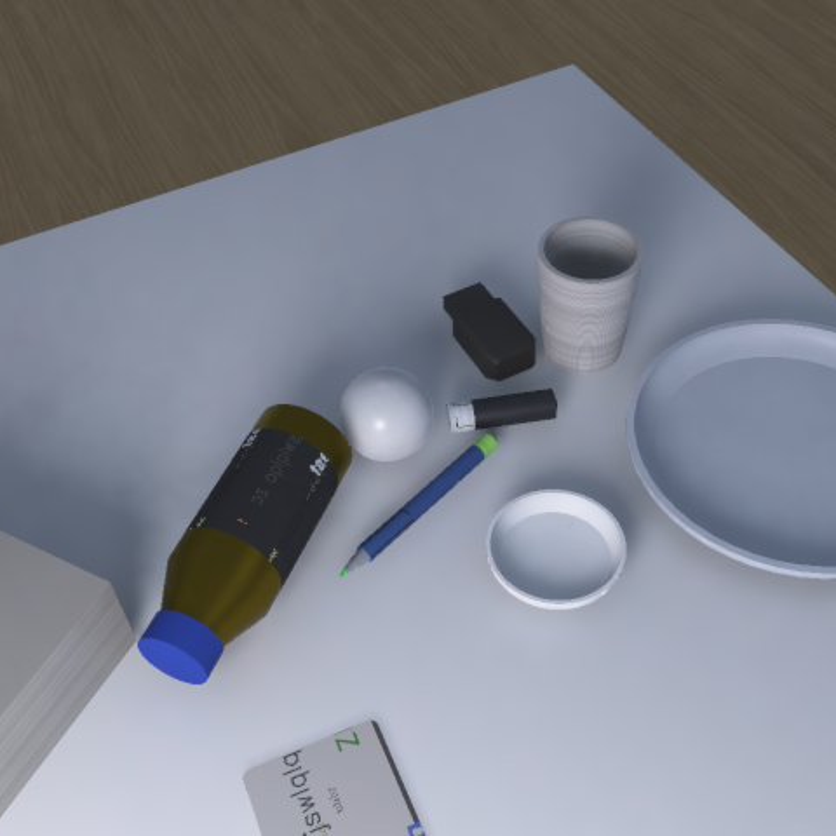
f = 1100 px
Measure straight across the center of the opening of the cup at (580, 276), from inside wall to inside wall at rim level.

~4.3 cm.

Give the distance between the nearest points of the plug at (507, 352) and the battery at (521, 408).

~1.6 cm.

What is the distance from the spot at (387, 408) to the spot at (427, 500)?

~4.4 cm.

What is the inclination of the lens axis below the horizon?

~48 deg.

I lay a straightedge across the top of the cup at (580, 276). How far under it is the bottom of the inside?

~5.6 cm.

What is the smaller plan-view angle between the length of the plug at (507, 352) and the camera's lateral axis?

~63 deg.

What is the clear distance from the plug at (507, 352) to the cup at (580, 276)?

~0.5 cm.

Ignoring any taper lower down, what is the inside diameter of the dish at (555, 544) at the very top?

~5.4 cm.

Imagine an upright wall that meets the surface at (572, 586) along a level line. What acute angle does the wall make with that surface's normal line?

~0 deg.

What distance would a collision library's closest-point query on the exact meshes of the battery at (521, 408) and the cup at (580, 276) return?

~2.2 cm.

